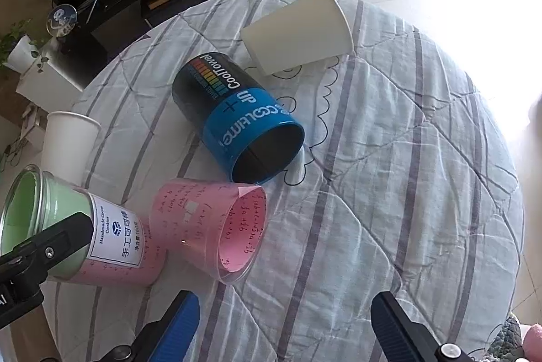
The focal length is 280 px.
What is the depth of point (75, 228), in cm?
12.1
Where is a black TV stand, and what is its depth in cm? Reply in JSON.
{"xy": [117, 24], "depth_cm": 127.1}
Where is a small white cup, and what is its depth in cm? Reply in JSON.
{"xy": [307, 30], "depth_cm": 19.4}
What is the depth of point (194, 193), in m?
0.176
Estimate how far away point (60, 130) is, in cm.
21.4
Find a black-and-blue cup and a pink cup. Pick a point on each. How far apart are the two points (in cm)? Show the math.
Black-and-blue cup: pixel (241, 123), depth ≈ 17.4 cm
Pink cup: pixel (211, 224), depth ≈ 16.4 cm
Gap in the image plane ≈ 6.7 cm
Depth gap = 17.4 - 16.4 = 1.0 cm
Distance = √(gap in the image plane² + depth gap²) = √(6.7² + 1.0²) = 6.8 cm
